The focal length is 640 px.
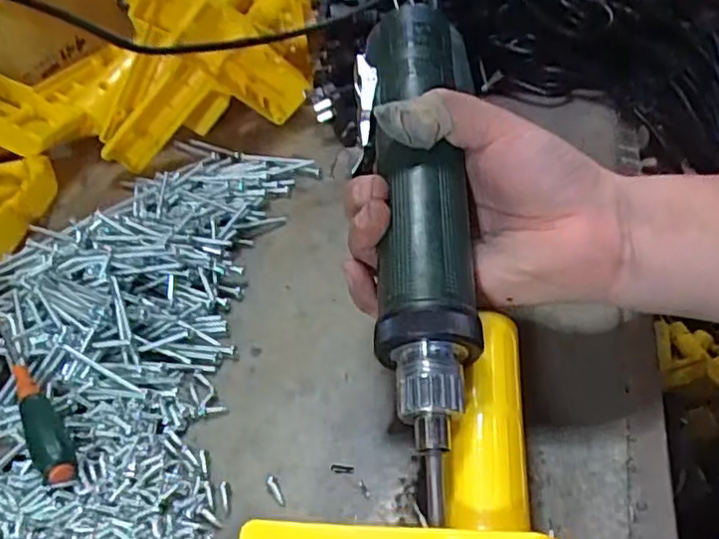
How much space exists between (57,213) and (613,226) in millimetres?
420

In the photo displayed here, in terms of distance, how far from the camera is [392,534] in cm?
21.6

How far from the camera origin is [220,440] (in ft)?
1.06

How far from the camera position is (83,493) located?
0.31 meters

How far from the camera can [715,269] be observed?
0.884 feet

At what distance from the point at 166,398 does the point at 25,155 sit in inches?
10.97

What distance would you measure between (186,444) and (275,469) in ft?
0.16

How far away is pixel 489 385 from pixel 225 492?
134 millimetres

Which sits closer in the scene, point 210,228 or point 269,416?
point 269,416

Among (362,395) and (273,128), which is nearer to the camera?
(362,395)

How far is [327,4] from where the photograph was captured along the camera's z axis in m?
0.57

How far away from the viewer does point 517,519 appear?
223mm

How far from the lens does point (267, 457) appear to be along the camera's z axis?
316 millimetres

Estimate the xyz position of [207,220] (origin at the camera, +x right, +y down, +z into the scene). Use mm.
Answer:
(-101, -33, 436)

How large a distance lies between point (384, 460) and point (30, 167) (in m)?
0.38

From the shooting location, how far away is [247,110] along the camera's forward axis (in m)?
0.54

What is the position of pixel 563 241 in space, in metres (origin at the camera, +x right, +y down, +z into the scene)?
(0.085, -0.012, 0.262)

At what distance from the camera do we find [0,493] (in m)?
0.32

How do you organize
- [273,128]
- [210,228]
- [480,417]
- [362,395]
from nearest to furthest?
1. [480,417]
2. [362,395]
3. [210,228]
4. [273,128]

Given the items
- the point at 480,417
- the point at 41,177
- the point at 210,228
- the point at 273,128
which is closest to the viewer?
the point at 480,417

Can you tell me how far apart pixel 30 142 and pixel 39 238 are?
0.285 feet

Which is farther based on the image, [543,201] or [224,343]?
[224,343]

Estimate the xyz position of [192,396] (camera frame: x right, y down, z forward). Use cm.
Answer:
(-8.8, 6.7, 34.4)
